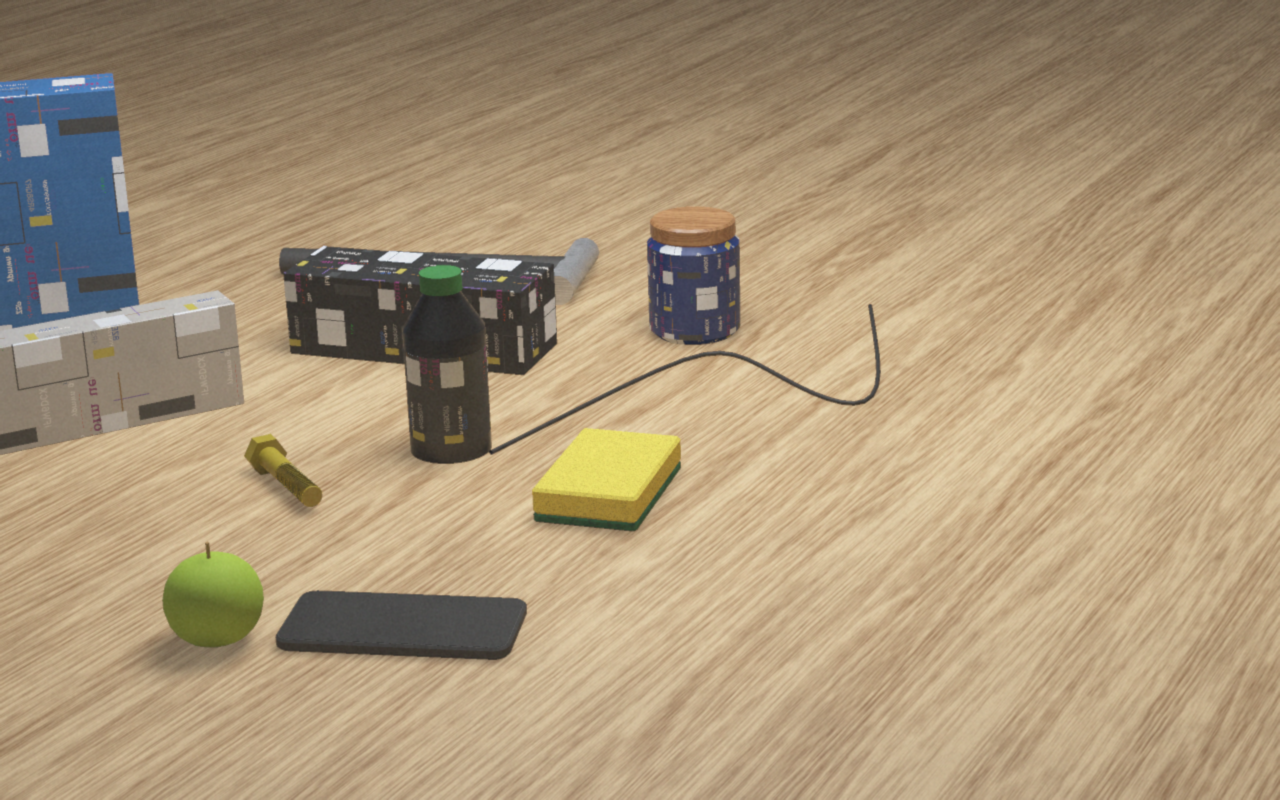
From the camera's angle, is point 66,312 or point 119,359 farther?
point 66,312

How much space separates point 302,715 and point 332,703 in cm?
2.0

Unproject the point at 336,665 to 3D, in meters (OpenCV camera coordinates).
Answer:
(-0.180, 0.157, 1.333)

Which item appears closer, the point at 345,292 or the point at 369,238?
the point at 345,292

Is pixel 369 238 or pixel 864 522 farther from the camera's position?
pixel 369 238

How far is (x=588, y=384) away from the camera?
1.76m

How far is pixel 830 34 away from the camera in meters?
2.92

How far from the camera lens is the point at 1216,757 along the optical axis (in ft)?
3.96

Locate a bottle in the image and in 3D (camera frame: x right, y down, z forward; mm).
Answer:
(446, 372), at (-137, -19, 1590)

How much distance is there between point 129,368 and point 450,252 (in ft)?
1.53

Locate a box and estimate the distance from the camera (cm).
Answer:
(385, 289), 179.0 cm

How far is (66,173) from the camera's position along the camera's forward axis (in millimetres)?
1828

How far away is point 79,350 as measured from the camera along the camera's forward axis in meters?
1.66

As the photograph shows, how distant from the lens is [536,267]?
180.9 cm

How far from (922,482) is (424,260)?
1.616ft

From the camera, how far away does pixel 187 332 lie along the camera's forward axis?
1696 millimetres

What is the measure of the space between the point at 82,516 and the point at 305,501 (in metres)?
0.16

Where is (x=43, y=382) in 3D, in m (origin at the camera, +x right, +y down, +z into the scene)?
(-0.439, -0.013, 1.653)

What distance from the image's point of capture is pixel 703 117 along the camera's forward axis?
253.1 cm
